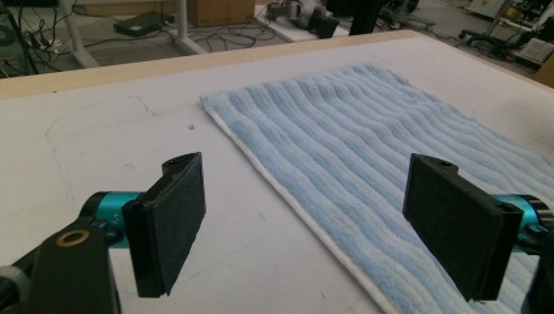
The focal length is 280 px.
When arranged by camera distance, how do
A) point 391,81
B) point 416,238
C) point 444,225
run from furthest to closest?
point 391,81 > point 416,238 > point 444,225

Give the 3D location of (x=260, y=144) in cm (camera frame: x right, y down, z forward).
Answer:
(-1.3, -1.0, 23.0)

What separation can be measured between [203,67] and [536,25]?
4232 millimetres

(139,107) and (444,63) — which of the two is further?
(444,63)

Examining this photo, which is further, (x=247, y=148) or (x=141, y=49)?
(x=141, y=49)

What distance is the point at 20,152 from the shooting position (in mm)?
186

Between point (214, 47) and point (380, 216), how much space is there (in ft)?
6.422

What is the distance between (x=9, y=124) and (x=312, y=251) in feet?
0.756

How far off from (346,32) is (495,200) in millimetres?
2566

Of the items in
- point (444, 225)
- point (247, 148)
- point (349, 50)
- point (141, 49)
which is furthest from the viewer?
point (141, 49)

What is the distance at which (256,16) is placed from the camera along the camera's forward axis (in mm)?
2466

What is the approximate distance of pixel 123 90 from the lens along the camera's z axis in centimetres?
25.6

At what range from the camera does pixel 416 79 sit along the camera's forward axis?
38.5 cm

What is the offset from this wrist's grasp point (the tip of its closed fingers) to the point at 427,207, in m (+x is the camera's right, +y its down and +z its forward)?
(0.038, 0.008, -0.025)

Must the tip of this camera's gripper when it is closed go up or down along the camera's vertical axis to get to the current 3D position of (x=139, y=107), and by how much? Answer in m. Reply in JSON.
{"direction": "up", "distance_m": 0.049}

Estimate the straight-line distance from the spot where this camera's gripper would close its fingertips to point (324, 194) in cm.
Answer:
9.1

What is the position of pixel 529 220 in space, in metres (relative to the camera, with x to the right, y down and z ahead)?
(0.062, 0.016, 0.069)

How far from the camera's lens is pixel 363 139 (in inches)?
10.17

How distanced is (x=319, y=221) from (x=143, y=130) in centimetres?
15.1

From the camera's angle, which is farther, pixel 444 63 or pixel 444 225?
pixel 444 63

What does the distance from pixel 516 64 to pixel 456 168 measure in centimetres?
354.1

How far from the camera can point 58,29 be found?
163.2 centimetres

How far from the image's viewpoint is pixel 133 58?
1.627m

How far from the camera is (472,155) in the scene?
0.267m

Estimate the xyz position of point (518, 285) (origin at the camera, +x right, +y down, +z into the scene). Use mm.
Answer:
(142, 76, 166)

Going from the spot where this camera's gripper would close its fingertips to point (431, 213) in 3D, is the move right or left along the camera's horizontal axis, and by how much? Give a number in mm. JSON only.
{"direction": "right", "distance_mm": 38}

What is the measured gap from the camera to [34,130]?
0.203m
